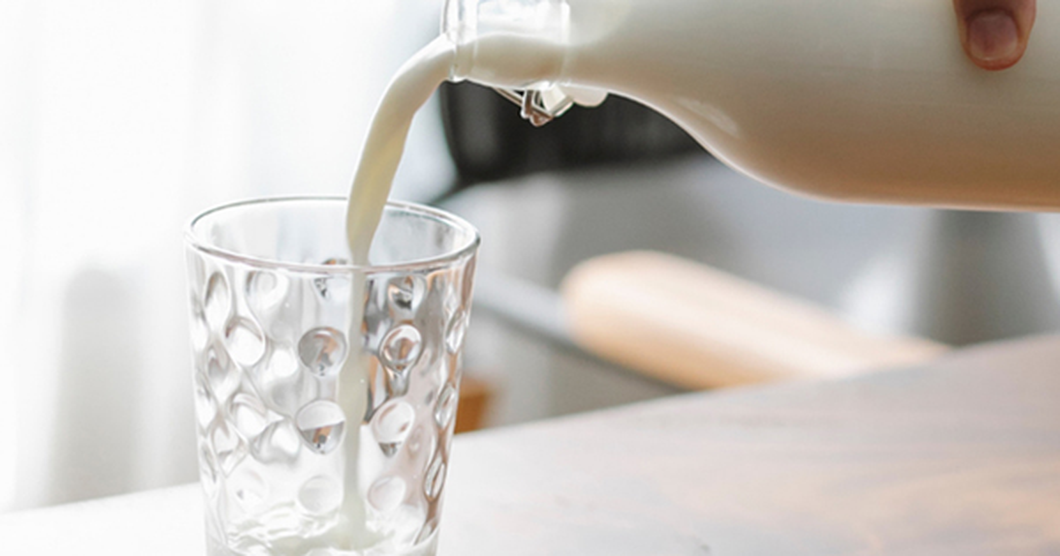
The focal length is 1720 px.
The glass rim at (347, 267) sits 476 mm from the camera.
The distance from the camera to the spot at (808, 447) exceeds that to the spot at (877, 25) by 83 mm.
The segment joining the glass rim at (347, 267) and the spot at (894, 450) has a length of 214 mm.
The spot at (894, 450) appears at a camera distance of 584 mm.
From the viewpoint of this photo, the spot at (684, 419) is 595 mm away.
